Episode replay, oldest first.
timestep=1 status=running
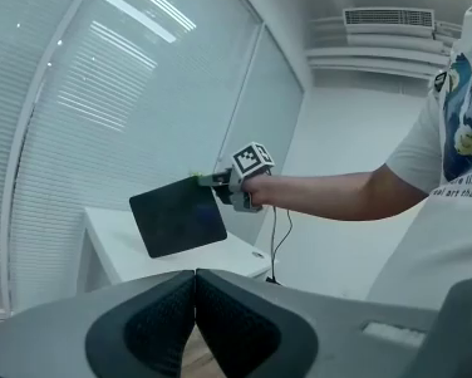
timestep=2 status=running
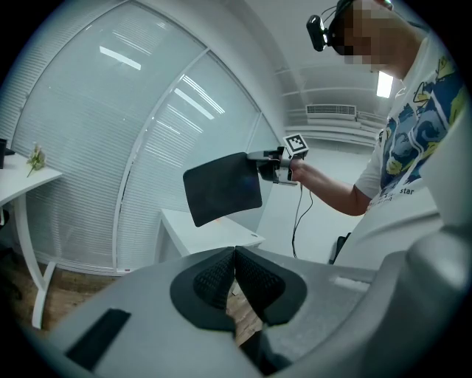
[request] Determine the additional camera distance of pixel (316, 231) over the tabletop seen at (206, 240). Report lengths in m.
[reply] about 1.16 m
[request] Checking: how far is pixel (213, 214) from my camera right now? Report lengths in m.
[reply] about 0.37 m
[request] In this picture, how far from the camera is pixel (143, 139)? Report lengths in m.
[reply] about 0.65 m
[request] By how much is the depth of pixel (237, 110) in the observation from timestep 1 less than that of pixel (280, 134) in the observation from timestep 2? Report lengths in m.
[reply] 0.82 m
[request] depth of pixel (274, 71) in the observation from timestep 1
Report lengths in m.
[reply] about 1.64 m
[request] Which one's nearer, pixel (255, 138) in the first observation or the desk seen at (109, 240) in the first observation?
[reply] the desk seen at (109, 240) in the first observation
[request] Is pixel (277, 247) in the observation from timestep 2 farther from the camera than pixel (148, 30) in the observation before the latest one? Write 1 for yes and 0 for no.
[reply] 1
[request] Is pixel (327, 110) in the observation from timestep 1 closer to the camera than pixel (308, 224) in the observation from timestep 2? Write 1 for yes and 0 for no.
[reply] 0
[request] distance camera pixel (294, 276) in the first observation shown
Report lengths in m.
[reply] about 2.18 m
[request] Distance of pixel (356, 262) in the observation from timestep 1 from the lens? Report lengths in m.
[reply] about 1.93 m
